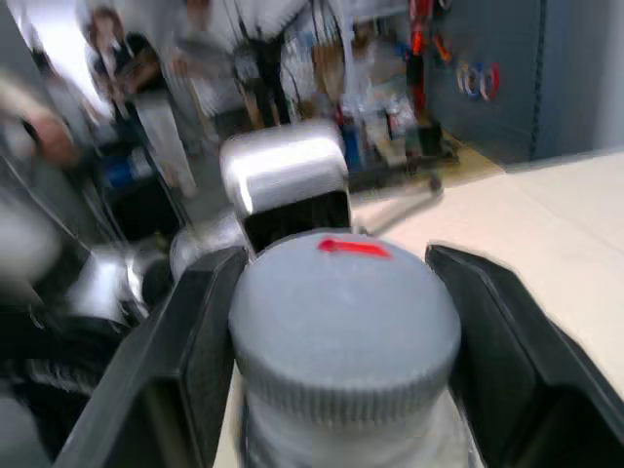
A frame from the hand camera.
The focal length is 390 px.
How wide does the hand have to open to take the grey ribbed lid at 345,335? approximately 4.4 cm
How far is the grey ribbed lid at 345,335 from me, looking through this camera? approximately 7.0 cm
